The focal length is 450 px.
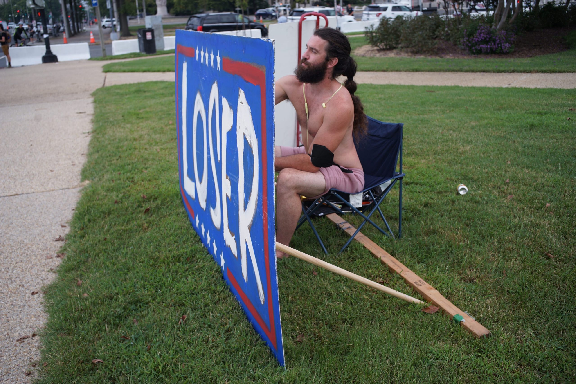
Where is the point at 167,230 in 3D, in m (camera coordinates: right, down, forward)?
(-1.02, 0.33, 3.81)

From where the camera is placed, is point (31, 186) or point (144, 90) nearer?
point (31, 186)

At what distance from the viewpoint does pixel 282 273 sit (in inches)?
124

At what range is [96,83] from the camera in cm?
1305

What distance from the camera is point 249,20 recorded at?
24109 millimetres

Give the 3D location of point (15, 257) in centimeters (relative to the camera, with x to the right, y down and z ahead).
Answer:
(-221, 53, 362)

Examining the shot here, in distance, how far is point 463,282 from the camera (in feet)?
9.78

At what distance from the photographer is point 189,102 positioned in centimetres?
343

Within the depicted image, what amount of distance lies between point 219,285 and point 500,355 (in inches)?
67.8

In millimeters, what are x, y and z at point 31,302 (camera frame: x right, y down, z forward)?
(-1744, 753, 3041)

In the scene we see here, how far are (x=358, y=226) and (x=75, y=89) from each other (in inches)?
428

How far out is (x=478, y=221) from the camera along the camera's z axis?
373cm

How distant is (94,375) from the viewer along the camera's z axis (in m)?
2.29

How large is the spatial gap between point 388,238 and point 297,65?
202cm

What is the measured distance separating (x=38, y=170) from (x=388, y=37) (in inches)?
550

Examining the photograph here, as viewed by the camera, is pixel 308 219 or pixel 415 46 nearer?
pixel 308 219

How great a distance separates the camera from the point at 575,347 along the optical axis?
2.37m

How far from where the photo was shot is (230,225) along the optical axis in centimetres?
262

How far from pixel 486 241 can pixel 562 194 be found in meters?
1.24

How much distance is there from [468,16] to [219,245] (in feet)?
52.5

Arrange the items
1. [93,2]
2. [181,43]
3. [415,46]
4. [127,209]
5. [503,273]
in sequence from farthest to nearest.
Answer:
[93,2]
[415,46]
[127,209]
[181,43]
[503,273]

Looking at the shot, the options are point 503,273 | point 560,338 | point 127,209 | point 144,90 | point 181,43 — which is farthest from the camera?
point 144,90

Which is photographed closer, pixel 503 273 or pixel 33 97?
pixel 503 273
